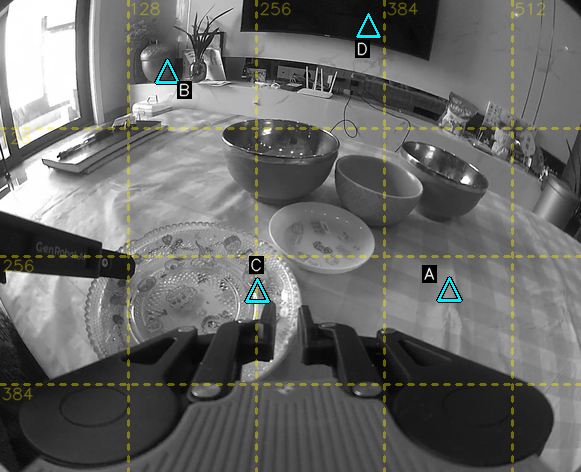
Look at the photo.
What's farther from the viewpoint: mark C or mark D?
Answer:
mark D
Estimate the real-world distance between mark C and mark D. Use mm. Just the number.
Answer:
1647
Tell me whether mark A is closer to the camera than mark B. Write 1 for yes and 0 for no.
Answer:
1
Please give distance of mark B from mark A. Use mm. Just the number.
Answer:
2375
